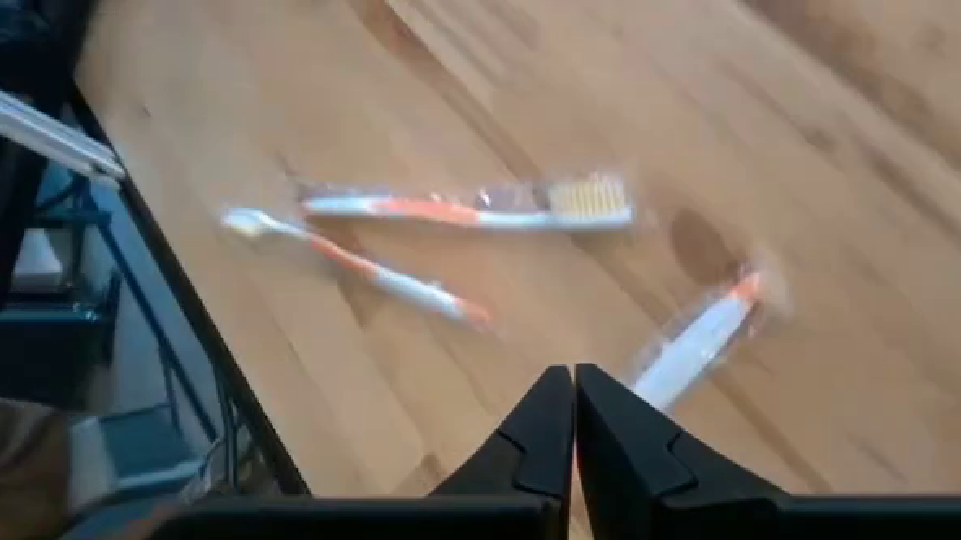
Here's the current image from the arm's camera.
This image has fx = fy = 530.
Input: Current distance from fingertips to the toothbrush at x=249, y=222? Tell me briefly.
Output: Roughly 0.256 m.
